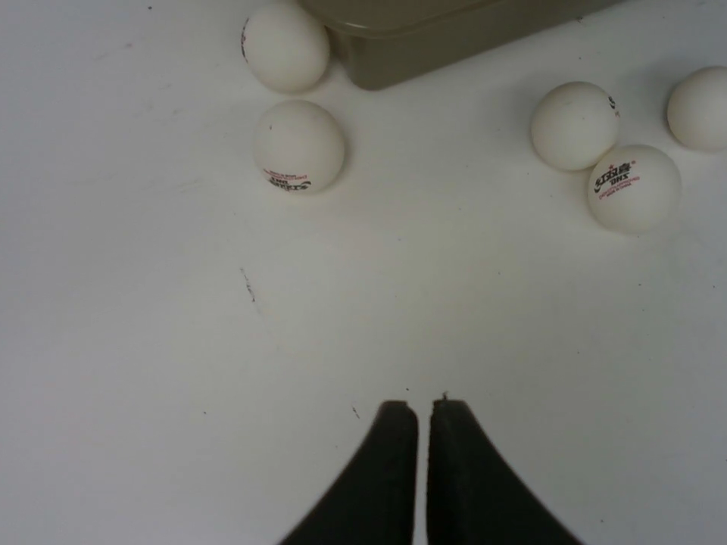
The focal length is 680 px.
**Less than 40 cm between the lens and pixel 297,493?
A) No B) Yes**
B)

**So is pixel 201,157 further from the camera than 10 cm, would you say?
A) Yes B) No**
A)

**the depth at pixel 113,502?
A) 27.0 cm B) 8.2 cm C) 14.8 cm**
A)

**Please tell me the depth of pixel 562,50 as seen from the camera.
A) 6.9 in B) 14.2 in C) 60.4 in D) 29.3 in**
B)

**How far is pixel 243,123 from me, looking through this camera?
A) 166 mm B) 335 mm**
B)

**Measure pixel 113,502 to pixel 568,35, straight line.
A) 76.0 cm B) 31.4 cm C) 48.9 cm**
B)

